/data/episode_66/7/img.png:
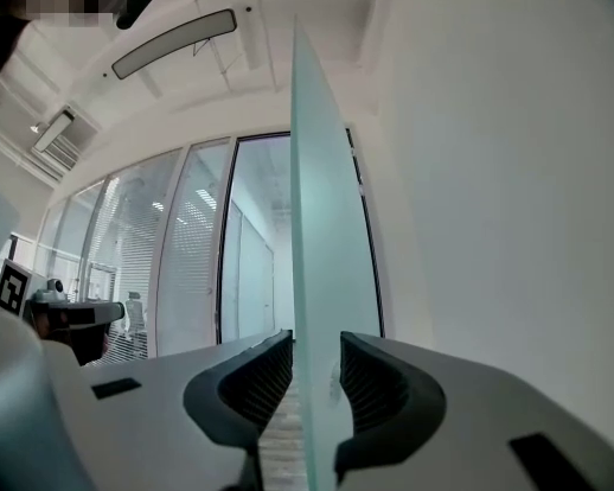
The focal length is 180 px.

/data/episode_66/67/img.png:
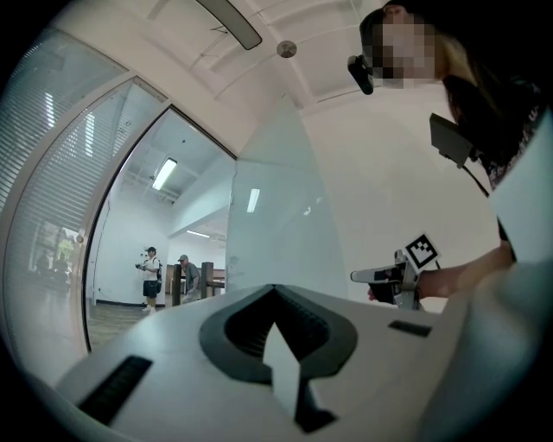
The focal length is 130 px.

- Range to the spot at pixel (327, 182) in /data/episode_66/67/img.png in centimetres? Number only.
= 107.7
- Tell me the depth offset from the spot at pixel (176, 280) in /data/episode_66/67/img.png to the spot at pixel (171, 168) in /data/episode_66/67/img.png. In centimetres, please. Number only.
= -32.5
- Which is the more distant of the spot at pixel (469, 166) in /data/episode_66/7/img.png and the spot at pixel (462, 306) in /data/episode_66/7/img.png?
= spot at pixel (462, 306) in /data/episode_66/7/img.png
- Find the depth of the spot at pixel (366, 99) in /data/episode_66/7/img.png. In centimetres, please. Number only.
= 135.2
